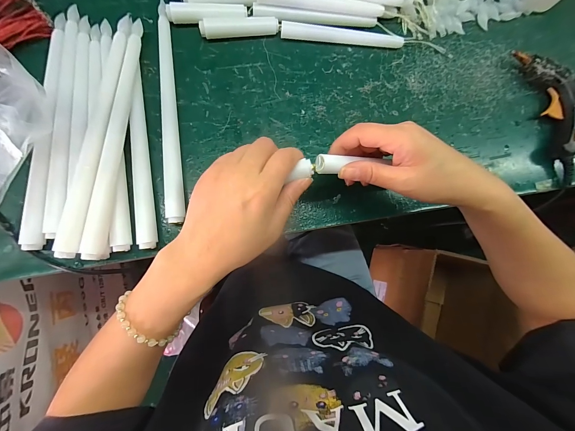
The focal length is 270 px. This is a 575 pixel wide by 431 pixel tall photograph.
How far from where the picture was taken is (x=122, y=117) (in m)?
0.269

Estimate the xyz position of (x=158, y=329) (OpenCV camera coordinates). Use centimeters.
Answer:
(-10.2, 9.0, 21.0)

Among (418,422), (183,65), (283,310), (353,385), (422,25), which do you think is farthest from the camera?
(283,310)

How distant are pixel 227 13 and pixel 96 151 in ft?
0.678

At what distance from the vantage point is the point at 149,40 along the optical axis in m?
0.299

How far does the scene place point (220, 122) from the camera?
303 mm

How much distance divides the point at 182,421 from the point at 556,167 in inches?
20.20

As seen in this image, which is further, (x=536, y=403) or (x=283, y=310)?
(x=283, y=310)

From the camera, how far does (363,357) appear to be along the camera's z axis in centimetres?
28.4

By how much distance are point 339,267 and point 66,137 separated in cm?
42.5

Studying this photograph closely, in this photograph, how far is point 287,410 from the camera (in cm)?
21.5

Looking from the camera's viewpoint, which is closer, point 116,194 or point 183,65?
point 116,194

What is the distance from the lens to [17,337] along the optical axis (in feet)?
1.431

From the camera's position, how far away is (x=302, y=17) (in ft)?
1.044

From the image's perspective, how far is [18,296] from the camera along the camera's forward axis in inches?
17.98

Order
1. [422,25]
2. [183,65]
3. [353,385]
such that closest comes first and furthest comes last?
[353,385] → [183,65] → [422,25]

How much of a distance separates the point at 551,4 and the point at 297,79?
346 mm

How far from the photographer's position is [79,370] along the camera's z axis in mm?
222

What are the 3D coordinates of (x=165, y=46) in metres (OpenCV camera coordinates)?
(-0.136, -0.189, 0.296)

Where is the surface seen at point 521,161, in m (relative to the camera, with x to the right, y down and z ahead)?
(0.293, -0.067, 0.333)

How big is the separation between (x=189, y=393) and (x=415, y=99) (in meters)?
0.426

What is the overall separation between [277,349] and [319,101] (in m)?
0.299
